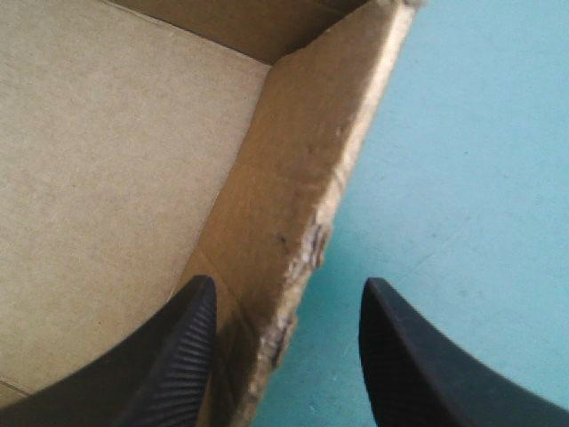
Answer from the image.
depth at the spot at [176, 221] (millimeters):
192
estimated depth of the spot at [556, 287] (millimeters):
189
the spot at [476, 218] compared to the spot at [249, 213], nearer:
spot at [249, 213]
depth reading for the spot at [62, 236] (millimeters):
193
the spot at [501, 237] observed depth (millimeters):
191
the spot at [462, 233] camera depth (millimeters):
192
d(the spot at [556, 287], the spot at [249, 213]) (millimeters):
140
